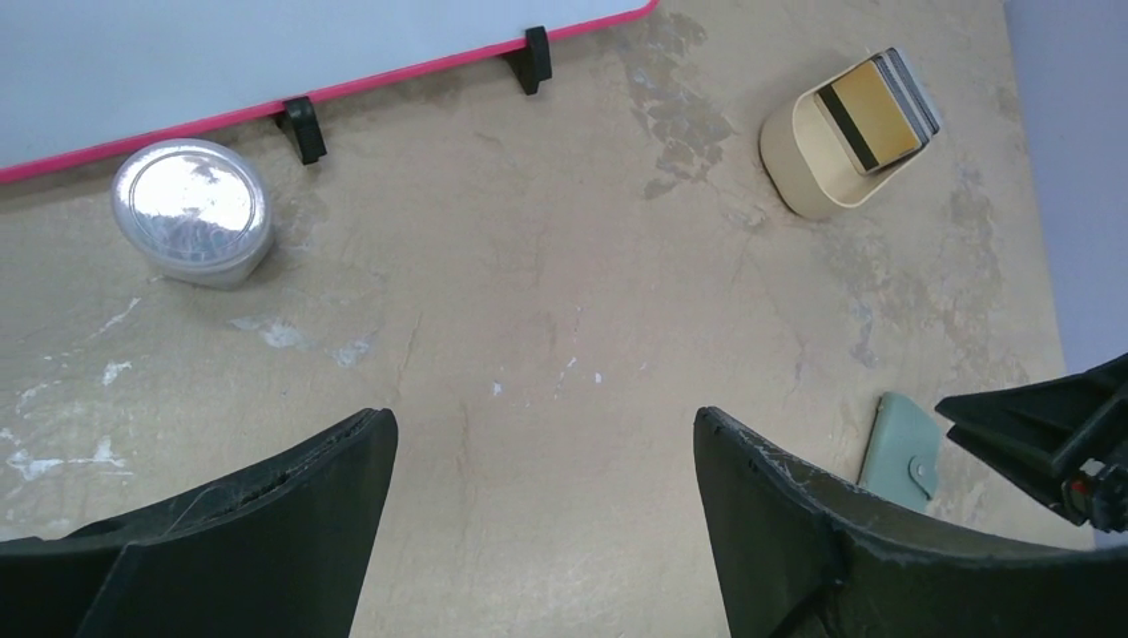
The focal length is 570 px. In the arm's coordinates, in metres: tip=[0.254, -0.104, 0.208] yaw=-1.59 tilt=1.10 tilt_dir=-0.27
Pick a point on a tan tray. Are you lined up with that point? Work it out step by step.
Tan tray: pixel (805, 166)
Spot straight below the gripper: (405, 433)
Gap right in the image ~ 0.286 m
Gap up in the image ~ 0.210 m
Image right, in the arm's axes = (cos(yaw), sin(yaw)) = (cos(-1.59), sin(-1.59)) = (-0.019, -1.000)
Image up, in the arm's axes = (-sin(yaw), cos(yaw)) = (1.000, -0.019)
Move = gap right * image right + gap up * image up = 0.286 * (-0.019, -1.000) + 0.210 * (1.000, -0.019) = (0.205, -0.290) m
New position = tip + move = (0.254, -0.104) + (0.205, -0.290) = (0.459, -0.394) m
Distance to move = sqrt(0.205**2 + (-0.290)**2) = 0.355 m
Lined up (within 0.02 m)? 0.355 >= 0.02, so no
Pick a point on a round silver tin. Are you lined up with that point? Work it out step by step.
Round silver tin: pixel (192, 213)
Spot straight below the gripper: (405, 433)
Gap right in the image ~ -0.107 m
Gap up in the image ~ 0.092 m
Image right, in the arm's axes = (cos(yaw), sin(yaw)) = (cos(-1.59), sin(-1.59)) = (-0.019, -1.000)
Image up, in the arm's axes = (-sin(yaw), cos(yaw)) = (1.000, -0.019)
Move = gap right * image right + gap up * image up = -0.107 * (-0.019, -1.000) + 0.092 * (1.000, -0.019) = (0.094, 0.105) m
New position = tip + move = (0.254, -0.104) + (0.094, 0.105) = (0.348, 0.001) m
Distance to move = sqrt(0.094**2 + 0.105**2) = 0.141 m
Lined up (within 0.02 m)? 0.141 >= 0.02, so no
